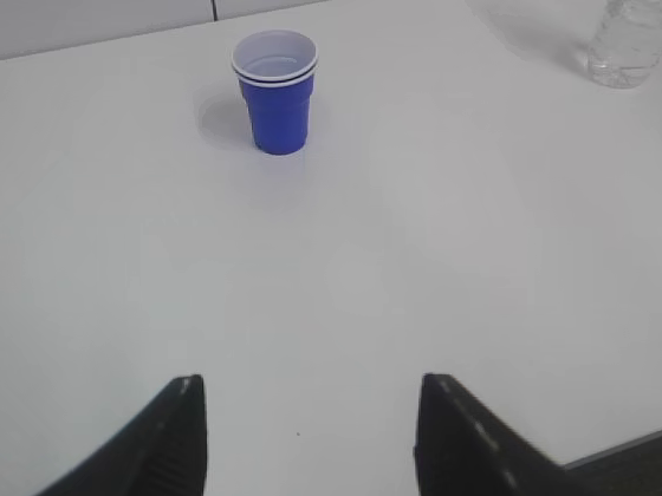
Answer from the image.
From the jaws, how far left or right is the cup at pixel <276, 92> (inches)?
Left by 1.0 inches

